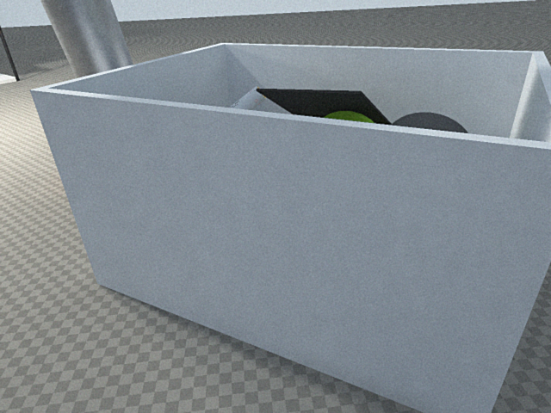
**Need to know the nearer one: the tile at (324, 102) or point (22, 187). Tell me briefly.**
The tile at (324, 102) is closer.

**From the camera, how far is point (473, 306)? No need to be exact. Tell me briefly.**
Roughly 236 mm from the viewpoint.

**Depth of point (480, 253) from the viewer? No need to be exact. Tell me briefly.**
Roughly 218 mm from the viewpoint.

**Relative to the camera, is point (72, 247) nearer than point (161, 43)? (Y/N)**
Y

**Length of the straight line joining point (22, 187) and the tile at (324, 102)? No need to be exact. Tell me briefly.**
About 587 mm, straight-line.

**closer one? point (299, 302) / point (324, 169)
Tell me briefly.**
Point (324, 169), I think.

